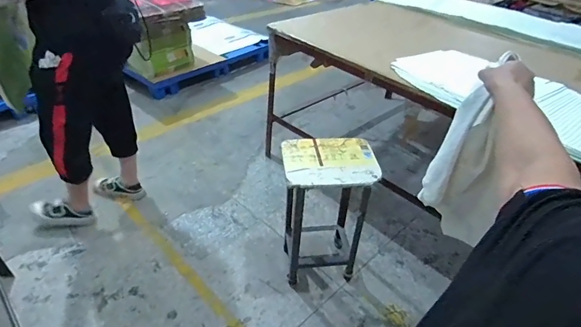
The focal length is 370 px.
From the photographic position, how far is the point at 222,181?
1996mm

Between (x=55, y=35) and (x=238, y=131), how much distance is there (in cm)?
126.2

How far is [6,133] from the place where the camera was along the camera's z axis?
216.2 cm

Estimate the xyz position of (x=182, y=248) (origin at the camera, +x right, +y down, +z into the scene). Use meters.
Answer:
(-0.470, 0.368, 1.600)

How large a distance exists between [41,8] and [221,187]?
108.4cm

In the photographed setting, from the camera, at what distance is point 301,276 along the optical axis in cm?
152.6

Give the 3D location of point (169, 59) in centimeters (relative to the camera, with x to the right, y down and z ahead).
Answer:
(-87.9, -75.7, 268.1)

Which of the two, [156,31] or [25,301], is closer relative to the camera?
[25,301]

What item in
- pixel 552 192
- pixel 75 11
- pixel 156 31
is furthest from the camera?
pixel 156 31

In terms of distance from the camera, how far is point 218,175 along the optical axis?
6.634 ft

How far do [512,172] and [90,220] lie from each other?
171.9 cm

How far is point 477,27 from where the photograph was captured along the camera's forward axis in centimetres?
183.8

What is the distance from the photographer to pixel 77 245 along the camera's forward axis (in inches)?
62.74

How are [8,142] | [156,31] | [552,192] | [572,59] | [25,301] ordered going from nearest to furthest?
[552,192] < [25,301] < [572,59] < [8,142] < [156,31]

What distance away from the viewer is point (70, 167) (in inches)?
56.53

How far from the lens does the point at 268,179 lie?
207.0cm

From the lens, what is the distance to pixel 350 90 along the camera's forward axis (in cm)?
254.2

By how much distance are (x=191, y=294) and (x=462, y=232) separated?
1047 mm

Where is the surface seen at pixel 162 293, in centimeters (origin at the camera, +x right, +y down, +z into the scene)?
(-49.0, 49.9, 141.2)

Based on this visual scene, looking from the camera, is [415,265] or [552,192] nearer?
[552,192]

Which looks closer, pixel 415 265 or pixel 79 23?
pixel 79 23

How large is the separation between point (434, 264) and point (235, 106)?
1.732m

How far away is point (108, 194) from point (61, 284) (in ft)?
1.555
